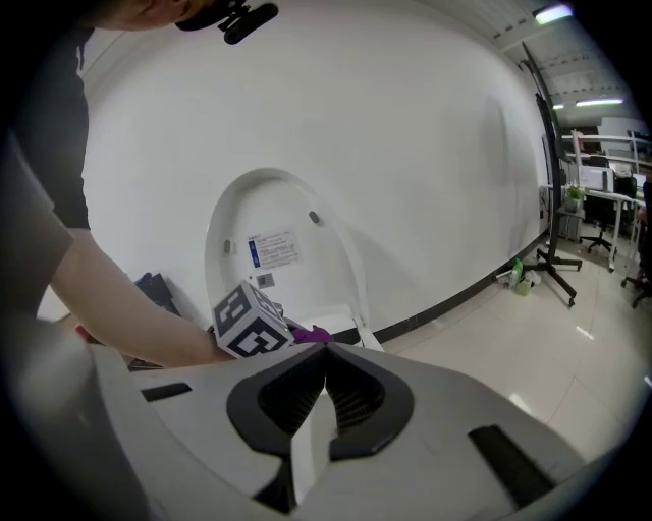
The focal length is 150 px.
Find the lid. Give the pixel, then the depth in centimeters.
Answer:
(274, 243), 42.3 centimeters

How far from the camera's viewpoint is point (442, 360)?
0.623 m

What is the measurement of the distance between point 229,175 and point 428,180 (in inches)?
33.57

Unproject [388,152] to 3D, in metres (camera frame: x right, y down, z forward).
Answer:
(0.264, -0.466, 0.561)

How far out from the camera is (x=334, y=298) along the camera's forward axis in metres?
0.457

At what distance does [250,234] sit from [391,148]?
669 millimetres

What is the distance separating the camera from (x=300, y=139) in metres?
0.484

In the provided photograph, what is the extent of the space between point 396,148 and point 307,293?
0.710 metres

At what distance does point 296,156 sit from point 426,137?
2.104 feet

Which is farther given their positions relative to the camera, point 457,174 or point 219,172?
point 457,174

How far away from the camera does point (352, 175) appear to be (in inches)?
22.28

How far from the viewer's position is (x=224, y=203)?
36.5cm

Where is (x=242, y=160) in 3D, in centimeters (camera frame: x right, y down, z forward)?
(-28.9, -34.1, 43.5)

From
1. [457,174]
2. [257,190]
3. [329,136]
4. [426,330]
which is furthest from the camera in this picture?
[426,330]

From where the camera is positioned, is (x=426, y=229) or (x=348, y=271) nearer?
(x=348, y=271)

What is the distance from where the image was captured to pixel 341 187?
1.871 feet

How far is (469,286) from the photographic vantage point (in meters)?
0.861

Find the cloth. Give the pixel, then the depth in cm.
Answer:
[311, 334], 26.3 cm

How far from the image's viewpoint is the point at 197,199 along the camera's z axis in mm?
422
